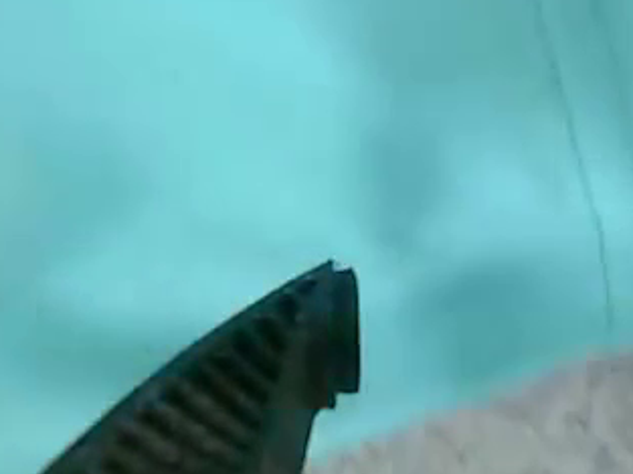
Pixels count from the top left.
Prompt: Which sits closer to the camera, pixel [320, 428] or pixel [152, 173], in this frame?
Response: pixel [152, 173]

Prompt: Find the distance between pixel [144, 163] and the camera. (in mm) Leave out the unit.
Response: 153

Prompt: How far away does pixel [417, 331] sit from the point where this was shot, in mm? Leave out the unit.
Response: 166

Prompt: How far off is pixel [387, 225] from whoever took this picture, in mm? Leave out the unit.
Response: 153

